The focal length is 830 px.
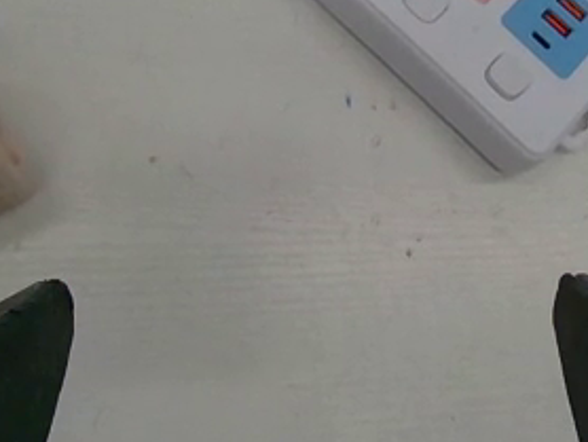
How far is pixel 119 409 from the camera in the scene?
0.29 metres

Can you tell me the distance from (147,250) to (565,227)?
0.532ft

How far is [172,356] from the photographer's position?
29.7cm

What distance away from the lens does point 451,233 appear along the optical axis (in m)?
0.32

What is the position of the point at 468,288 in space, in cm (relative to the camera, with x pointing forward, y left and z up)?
(31.4, -6.7, -2.6)

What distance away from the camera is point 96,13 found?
312 mm

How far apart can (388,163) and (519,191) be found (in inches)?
2.14

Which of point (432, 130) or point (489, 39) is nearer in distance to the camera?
point (489, 39)

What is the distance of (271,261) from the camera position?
0.31 m

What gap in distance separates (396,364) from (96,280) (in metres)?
0.11

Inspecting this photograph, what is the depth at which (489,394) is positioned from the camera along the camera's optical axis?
30.9 cm

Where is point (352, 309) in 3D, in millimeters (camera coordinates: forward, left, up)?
(307, -22, -32)

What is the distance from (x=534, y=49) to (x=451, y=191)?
0.06 meters

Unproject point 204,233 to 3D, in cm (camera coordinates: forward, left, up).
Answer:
(30.5, 3.2, -0.4)

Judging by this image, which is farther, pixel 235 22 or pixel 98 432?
pixel 235 22

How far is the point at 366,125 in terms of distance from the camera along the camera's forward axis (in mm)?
319

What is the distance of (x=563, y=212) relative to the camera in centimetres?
32.4

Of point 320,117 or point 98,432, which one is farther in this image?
point 320,117

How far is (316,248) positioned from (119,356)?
7.9cm

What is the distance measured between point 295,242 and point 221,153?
4.3 cm

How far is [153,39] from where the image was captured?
31.4 cm
